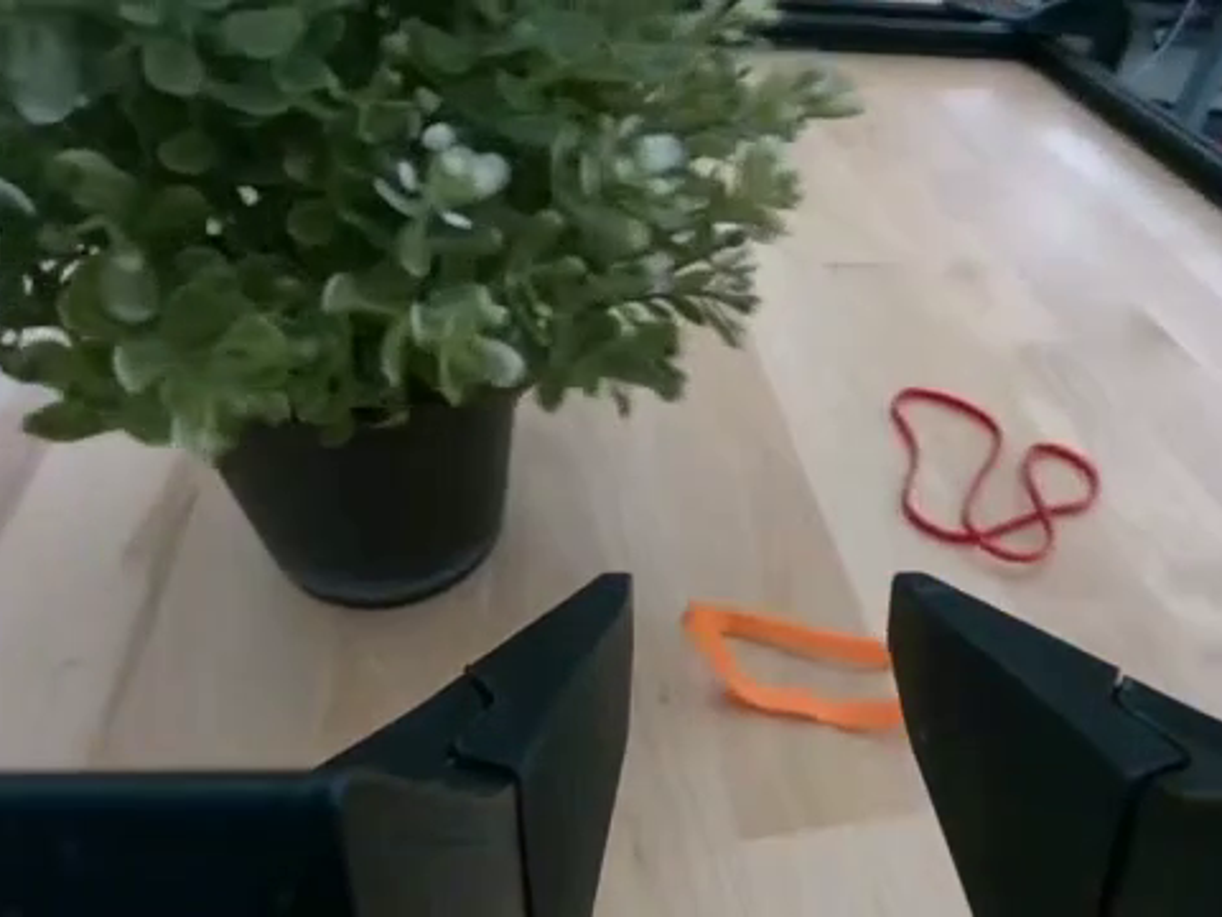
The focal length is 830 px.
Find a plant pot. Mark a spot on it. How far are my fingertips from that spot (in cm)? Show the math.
Where the fingertips would meet: at (758, 603), depth ≈ 10.9 cm
Plant pot: at (378, 510), depth ≈ 18.8 cm
Ahead = object depth - fingertip depth = 18.8 - 10.9 = 7.9 cm
Right of the fingertips ≈ -7.9 cm
Down from the fingertips ≈ -0.8 cm
Total distance = sqrt(ahead^2 + right^2 + down^2) = sqrt(7.9^2 + (-7.9)^2 + (-0.8)^2) = 11.2 cm
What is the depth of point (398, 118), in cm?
9.5
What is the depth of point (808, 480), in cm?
27.0
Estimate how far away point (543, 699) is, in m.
0.069
